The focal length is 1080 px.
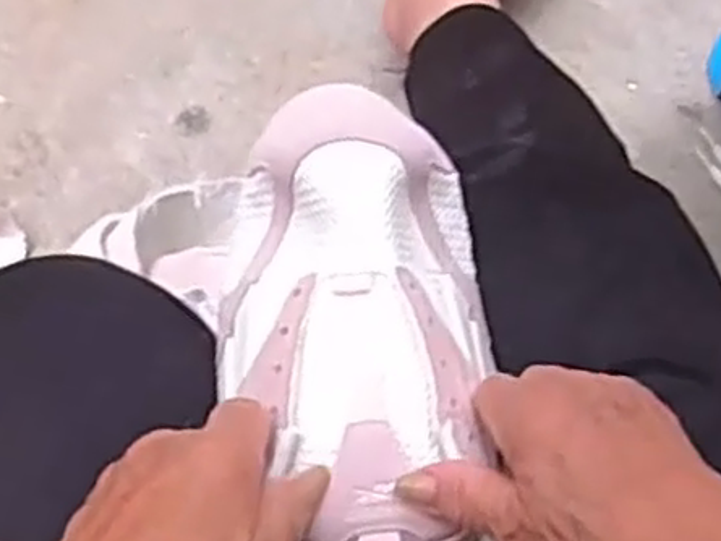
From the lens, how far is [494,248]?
18.80 inches

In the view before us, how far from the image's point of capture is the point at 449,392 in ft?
1.348

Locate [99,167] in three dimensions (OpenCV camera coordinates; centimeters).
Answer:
(-19.0, -7.7, 85.7)

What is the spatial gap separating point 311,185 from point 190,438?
0.123m

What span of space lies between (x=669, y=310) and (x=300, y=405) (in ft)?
0.511

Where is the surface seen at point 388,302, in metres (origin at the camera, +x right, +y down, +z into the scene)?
(0.011, 0.012, 0.423)

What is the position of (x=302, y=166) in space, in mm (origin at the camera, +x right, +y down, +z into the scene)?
(-22, -42, 445)

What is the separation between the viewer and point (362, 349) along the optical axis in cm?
41.8

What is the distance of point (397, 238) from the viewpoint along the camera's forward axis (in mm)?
436

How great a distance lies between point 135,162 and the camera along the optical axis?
857mm

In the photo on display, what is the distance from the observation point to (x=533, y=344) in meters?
0.452

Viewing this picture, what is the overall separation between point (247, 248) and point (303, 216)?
0.034 meters

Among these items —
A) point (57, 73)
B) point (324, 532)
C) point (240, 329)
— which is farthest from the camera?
point (57, 73)

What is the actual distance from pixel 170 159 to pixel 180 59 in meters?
0.079

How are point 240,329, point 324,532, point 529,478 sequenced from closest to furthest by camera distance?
point 529,478
point 324,532
point 240,329

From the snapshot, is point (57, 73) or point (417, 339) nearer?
point (417, 339)

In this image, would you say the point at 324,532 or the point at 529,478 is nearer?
the point at 529,478

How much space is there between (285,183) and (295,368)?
0.256 ft

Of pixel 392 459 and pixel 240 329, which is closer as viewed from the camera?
pixel 392 459

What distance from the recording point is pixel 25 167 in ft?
2.824

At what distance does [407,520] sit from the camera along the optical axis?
0.402 metres

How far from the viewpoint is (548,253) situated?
457 mm

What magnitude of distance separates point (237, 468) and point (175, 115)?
1.765 feet
